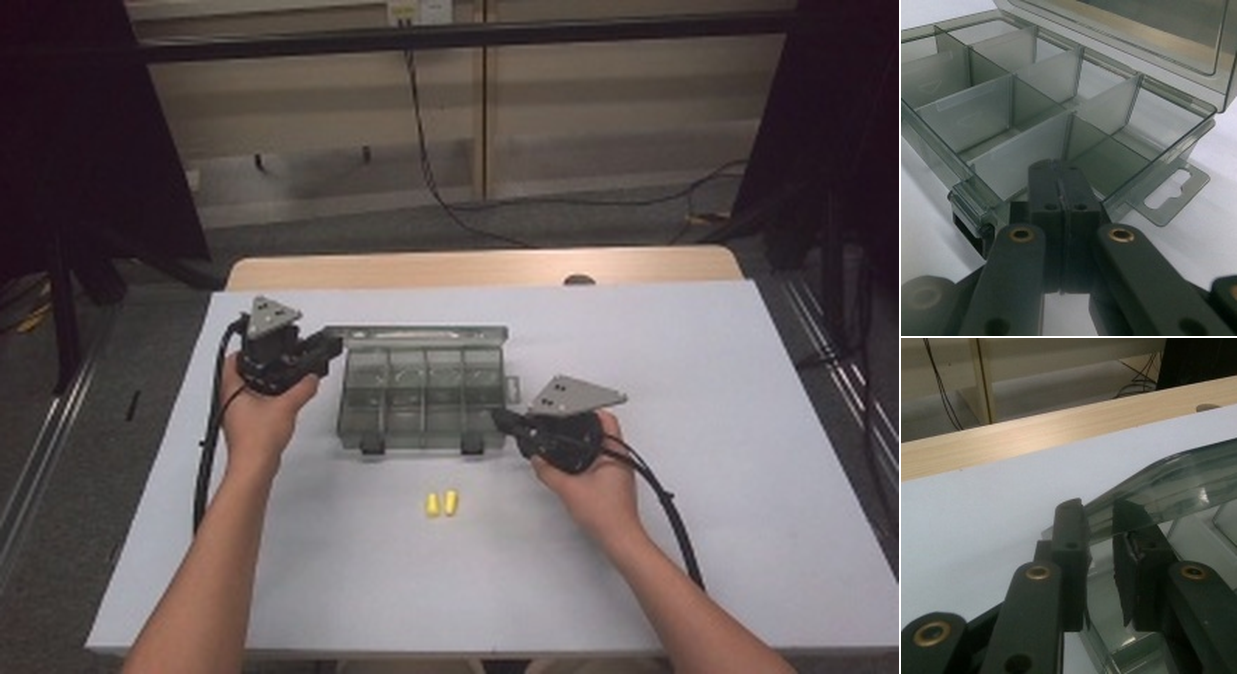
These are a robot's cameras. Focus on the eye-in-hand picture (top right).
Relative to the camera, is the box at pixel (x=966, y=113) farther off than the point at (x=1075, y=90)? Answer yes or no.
no

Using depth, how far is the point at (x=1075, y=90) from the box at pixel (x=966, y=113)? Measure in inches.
Estimated: 4 inches.

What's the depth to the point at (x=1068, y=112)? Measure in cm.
About 15 centimetres from the camera.

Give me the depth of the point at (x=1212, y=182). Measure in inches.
It's 8 inches away.

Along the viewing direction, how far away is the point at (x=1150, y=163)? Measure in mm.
Somewhere near 135 millimetres.

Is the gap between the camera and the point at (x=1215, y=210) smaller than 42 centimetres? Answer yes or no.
yes

